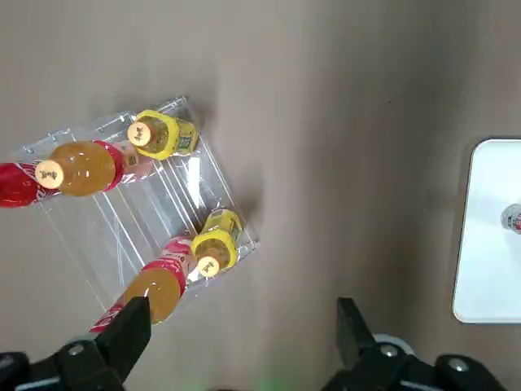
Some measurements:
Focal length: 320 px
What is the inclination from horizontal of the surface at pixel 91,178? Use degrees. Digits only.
68

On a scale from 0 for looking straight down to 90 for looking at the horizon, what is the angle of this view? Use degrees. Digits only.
9

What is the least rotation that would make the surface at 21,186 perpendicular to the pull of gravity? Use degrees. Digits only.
74

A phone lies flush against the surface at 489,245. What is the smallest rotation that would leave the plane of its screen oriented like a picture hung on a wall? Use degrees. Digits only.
89

